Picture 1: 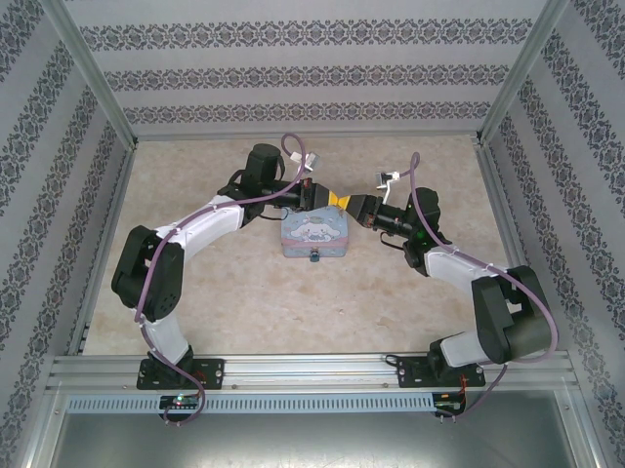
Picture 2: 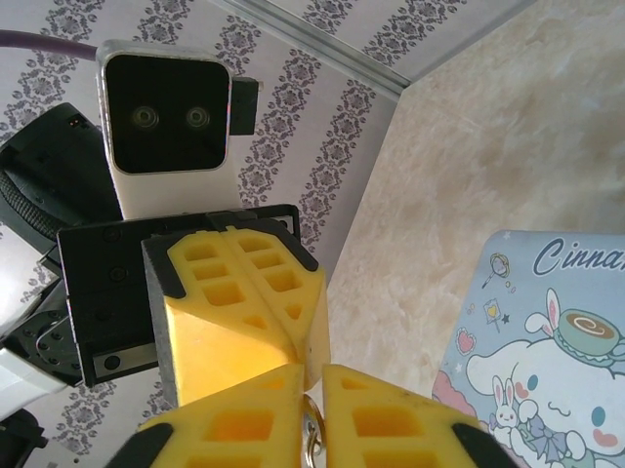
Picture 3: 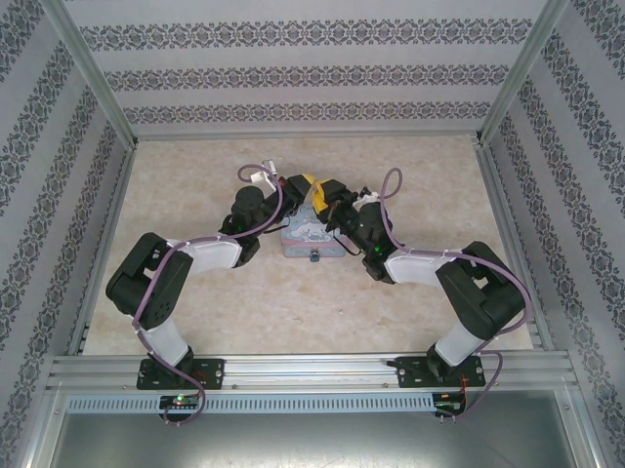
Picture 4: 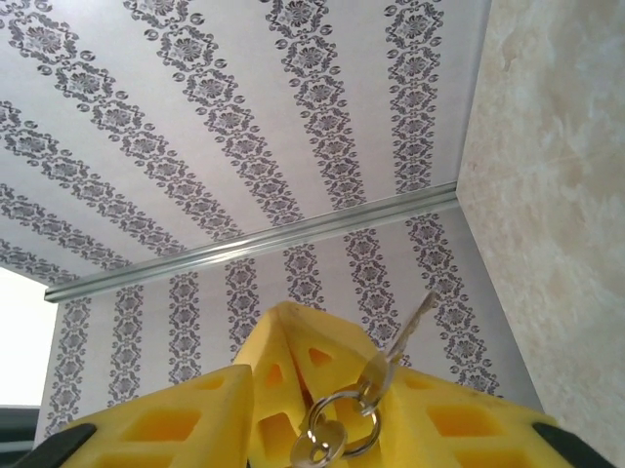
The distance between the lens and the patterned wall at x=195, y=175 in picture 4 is 64.5 cm.
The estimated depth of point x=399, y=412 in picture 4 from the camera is 6.9 cm.
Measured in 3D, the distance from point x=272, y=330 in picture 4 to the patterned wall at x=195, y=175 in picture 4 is 58.9 cm.
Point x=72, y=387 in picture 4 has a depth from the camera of 81.0 cm.
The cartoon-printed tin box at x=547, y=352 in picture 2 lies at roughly 19.4 cm from the camera.
